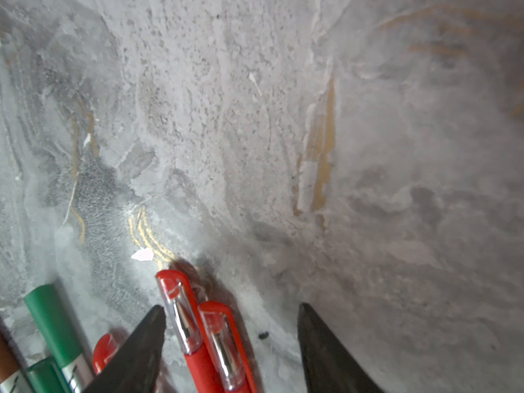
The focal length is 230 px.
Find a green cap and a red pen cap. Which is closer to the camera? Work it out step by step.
Green cap: pixel (42, 300), depth ≈ 12.4 cm
Red pen cap: pixel (178, 297), depth ≈ 10.4 cm
Comparison: 10.4 < 12.4
Answer: red pen cap
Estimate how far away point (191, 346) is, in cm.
10.3
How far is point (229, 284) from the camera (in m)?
0.104
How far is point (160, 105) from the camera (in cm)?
10.6
